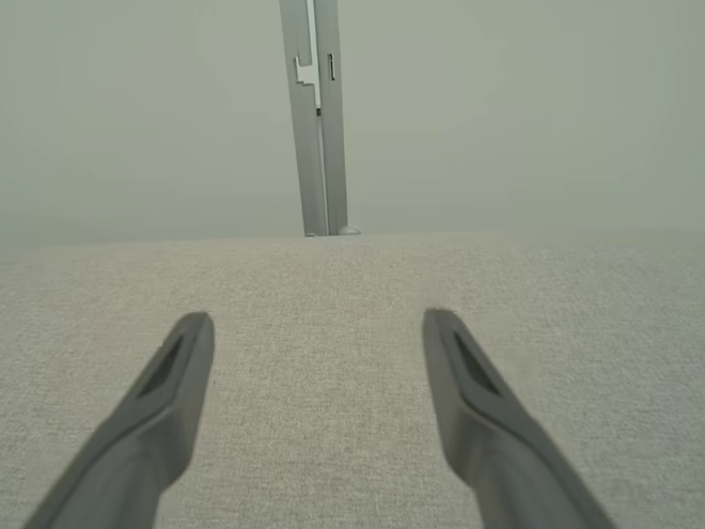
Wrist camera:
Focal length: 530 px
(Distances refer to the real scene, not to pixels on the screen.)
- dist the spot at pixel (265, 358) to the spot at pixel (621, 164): 68.2 cm.
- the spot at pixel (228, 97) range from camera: 77.1 cm.
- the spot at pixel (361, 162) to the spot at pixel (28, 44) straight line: 52.7 cm.
